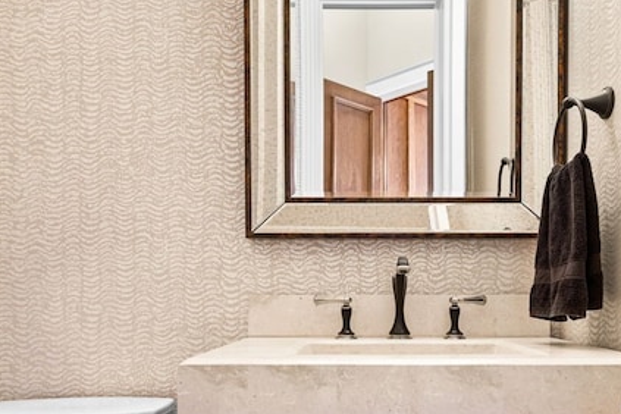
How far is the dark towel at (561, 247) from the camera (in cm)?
144.7
